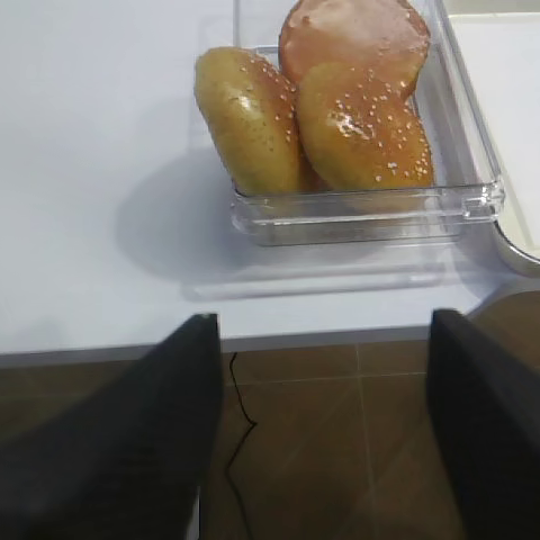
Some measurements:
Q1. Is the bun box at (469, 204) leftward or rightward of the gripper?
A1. Right.

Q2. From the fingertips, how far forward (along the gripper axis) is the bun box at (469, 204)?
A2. 162 mm.

